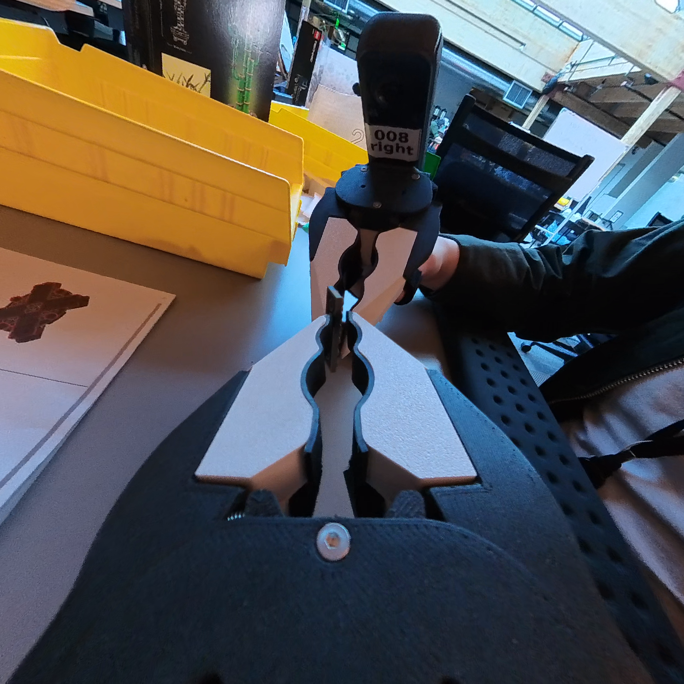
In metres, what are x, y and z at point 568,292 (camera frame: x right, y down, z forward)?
(0.284, -0.062, 0.360)

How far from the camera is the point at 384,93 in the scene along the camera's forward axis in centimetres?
17.0

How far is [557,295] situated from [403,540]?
420 millimetres

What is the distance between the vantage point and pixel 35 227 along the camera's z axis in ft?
0.764

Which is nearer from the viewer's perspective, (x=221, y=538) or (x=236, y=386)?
(x=221, y=538)

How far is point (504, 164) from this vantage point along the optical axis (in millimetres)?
943

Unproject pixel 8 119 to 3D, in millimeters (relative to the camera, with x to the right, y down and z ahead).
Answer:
(-226, -150, 194)

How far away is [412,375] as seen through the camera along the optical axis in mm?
93

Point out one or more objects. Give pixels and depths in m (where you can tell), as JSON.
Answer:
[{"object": "black perforated strip", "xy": [518, 407], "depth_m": 0.266}, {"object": "plate", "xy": [334, 335]}]

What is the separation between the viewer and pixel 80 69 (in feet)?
1.050

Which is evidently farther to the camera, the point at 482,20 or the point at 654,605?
the point at 482,20

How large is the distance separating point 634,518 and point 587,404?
0.451 ft

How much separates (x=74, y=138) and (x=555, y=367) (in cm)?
252.1

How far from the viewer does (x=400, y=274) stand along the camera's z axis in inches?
7.22

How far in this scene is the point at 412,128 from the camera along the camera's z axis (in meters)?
0.188

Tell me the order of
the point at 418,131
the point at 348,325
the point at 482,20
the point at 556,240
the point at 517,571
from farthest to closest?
1. the point at 482,20
2. the point at 556,240
3. the point at 418,131
4. the point at 348,325
5. the point at 517,571

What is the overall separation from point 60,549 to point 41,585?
0.035 feet

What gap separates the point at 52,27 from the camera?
1437 mm
